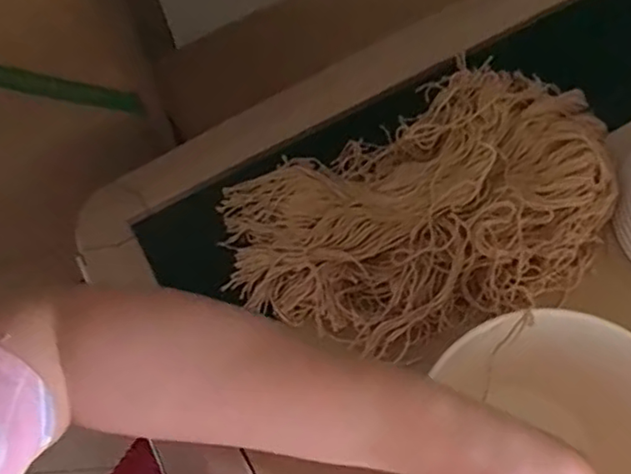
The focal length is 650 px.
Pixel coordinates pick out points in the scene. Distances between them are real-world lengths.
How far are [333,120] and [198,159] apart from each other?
124 mm

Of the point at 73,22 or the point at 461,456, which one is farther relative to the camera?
the point at 73,22

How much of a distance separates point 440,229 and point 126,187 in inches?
11.01

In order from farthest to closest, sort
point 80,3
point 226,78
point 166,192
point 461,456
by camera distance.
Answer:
1. point 226,78
2. point 166,192
3. point 80,3
4. point 461,456

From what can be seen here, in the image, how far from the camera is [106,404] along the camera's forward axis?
34.0cm

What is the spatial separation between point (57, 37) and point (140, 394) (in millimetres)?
299

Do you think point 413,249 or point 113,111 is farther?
point 113,111

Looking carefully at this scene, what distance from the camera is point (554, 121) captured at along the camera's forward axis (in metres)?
0.49

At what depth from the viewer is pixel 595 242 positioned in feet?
1.67

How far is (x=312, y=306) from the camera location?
1.653 ft

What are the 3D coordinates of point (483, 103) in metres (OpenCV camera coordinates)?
(0.135, -0.107, 0.514)

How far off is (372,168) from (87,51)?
253 mm

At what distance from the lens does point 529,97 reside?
1.763ft

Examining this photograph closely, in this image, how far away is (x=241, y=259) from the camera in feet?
1.73

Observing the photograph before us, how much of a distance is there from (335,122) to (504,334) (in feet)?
0.94

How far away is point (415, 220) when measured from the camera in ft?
1.59

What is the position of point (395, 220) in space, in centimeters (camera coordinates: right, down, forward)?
(6.1, -1.2, 48.9)

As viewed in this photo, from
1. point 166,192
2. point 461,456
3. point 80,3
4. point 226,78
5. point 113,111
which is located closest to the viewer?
point 461,456

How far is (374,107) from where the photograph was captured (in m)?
0.59

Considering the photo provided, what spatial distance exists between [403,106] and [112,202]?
27.5 cm

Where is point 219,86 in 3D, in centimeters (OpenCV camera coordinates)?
(-14.4, -22.7, 98.3)

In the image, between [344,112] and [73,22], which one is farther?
[344,112]

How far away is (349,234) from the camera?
1.603 feet
